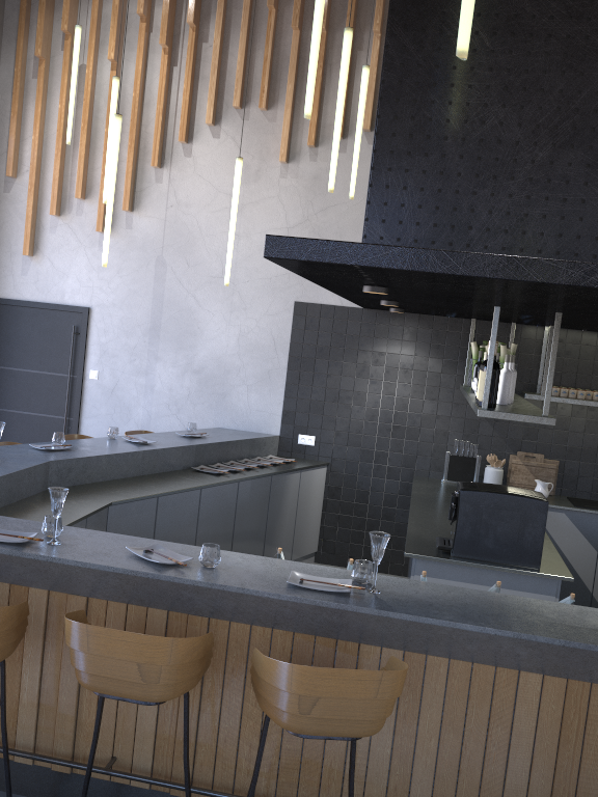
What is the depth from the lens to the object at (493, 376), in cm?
520.0
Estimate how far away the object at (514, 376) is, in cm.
580.7
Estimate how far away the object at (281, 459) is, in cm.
790.5
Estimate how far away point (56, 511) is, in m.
3.693
